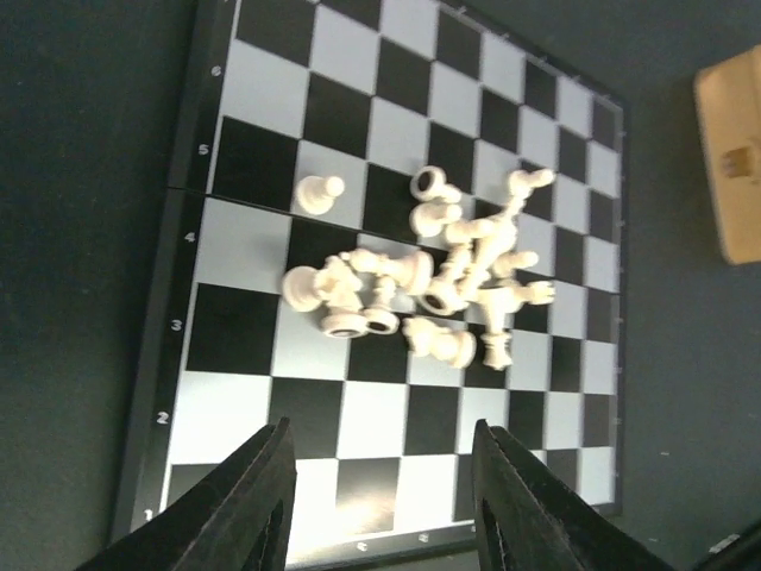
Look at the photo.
### 3 centimeters: is the white pawn at (318, 193) wider than that?
No

### Please compute the straight-line distance between the board at (365, 92) and the small pawn at (382, 320). [cm]
approx 10.4 centimeters

### I want to know how far the small pawn at (382, 320) is from the camera. [cm]
The depth is 18.9 centimeters.

